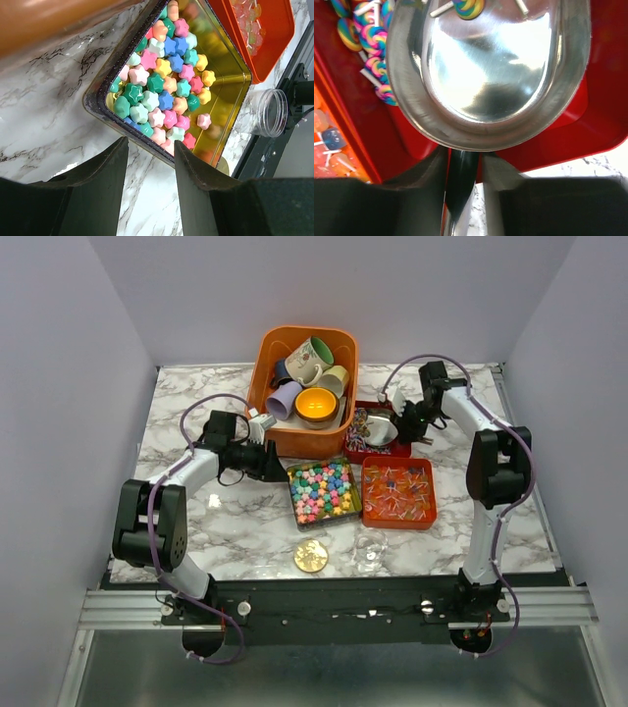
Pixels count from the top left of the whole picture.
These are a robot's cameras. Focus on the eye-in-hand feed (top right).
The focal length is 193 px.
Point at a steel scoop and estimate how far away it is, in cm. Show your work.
Position in the image: (486, 73)
Opposite edges: (388, 75), (582, 75)
Size in pixels = 582 - 388 = 194 px
True size ≈ 11.0 cm
Distance from the camera = focal length · true size / size in pixels = 193 · 11.0 / 194 = 10.9 cm
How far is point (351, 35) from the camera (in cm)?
14.2
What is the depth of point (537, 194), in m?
0.032
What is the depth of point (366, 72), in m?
0.155
